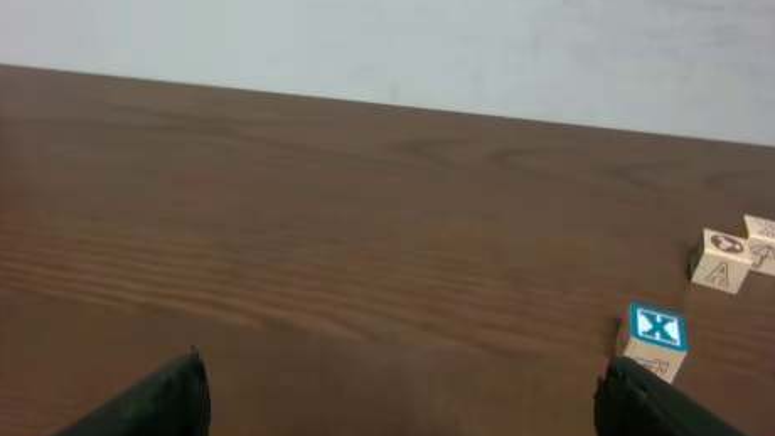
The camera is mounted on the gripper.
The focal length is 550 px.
how far sideways is the white cube near (x=769, y=234) from the tool tip right 26.2 cm
What advance is still needed to bring the fingertips level with the ball block near (x=654, y=342)? 15.6 cm
How far does the ball block near (x=654, y=342) sit to either side of the jaws? right 13.4 cm
If the end effector travels 60 cm straight along where it's pointed, does it stop short of the white cube near (x=769, y=234)? Answer yes or no. no
